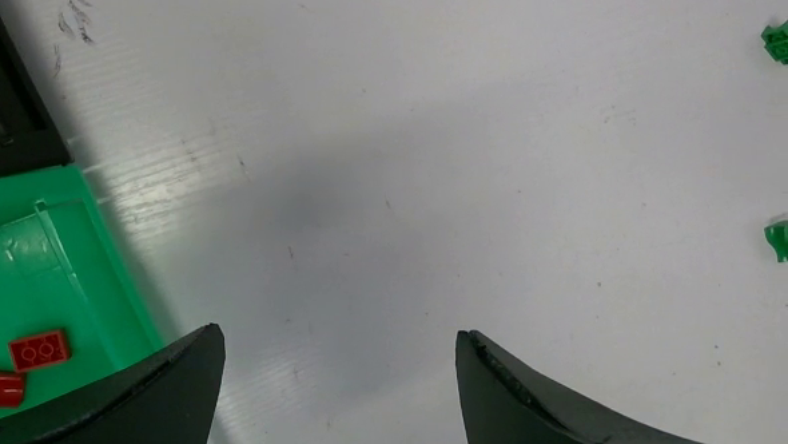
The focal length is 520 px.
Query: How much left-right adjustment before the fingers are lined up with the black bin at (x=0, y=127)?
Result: left by 14.2 centimetres
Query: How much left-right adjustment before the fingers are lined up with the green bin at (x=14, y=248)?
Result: left by 16.5 centimetres
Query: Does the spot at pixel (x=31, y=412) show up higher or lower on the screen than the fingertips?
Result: lower
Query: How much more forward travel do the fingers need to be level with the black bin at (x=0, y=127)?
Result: 9.9 centimetres
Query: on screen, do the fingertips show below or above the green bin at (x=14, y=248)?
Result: below
